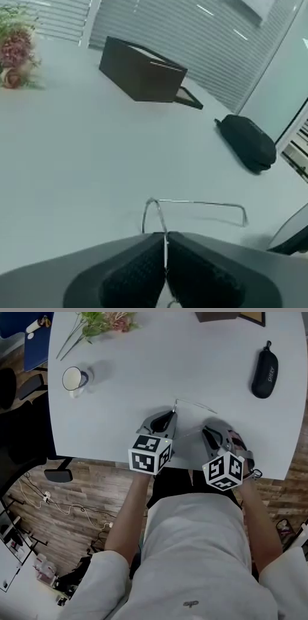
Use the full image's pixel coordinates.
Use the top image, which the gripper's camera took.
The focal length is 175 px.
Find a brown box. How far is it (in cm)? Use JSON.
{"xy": [140, 71], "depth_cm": 34.4}
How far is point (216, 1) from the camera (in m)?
0.711
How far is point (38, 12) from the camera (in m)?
0.500
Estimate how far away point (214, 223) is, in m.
0.182
